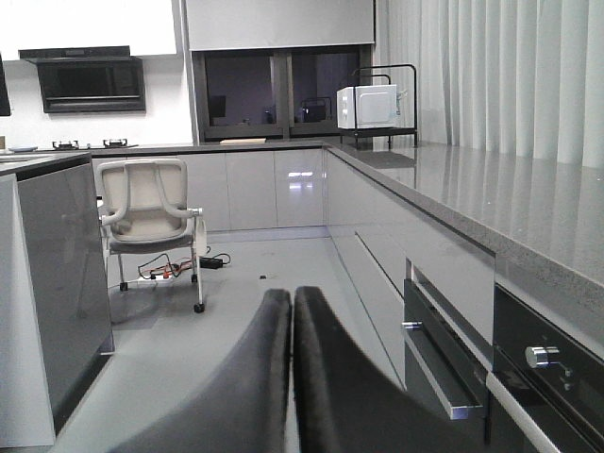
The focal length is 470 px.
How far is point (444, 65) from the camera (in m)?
2.681
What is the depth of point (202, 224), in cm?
256.1
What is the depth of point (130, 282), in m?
3.056
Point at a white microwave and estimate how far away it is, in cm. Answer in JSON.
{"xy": [370, 103], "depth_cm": 265.5}
